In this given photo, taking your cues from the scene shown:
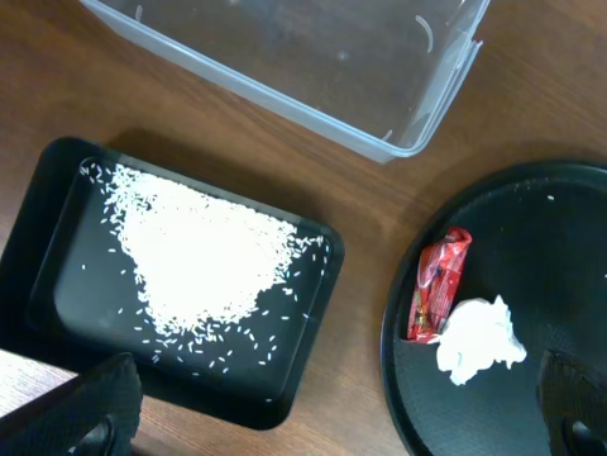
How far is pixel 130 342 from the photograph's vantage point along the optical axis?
394 mm

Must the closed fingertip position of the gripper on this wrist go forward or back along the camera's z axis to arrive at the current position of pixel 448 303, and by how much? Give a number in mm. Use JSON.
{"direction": "forward", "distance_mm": 268}

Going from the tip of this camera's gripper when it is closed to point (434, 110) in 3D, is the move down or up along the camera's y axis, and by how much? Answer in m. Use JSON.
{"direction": "up", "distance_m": 0.123}

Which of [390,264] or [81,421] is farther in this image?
[390,264]

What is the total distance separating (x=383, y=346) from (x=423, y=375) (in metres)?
0.055

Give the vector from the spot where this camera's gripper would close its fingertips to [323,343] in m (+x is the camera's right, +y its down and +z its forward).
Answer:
(0.011, 0.077, 0.299)

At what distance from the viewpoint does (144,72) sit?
15.94 inches

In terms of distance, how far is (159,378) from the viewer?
1.271 feet

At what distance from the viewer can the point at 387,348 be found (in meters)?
0.379

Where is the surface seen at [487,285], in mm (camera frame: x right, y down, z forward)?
(182, 57, 390)

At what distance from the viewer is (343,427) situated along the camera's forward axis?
0.391 m

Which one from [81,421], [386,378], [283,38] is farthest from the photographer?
[283,38]

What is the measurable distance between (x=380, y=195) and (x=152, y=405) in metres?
0.291

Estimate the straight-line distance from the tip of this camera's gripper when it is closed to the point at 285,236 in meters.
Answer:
0.300

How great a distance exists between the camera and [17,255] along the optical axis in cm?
37.1

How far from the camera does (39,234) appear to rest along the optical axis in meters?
0.385

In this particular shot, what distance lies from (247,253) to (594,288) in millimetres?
350

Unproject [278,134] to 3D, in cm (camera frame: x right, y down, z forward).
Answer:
(-2.3, -9.0, 40.1)

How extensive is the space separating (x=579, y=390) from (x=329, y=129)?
0.287 metres

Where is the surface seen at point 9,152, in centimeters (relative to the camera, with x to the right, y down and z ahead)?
(-27.0, -7.0, 40.5)

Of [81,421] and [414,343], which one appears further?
[414,343]

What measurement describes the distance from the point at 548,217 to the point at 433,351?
0.582ft

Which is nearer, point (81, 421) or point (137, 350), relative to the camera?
point (81, 421)

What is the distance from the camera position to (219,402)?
1.250 feet

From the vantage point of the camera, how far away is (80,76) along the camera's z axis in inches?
15.98

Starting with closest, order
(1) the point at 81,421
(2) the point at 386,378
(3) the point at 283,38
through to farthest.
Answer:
(1) the point at 81,421 < (2) the point at 386,378 < (3) the point at 283,38

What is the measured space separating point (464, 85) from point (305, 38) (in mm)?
165
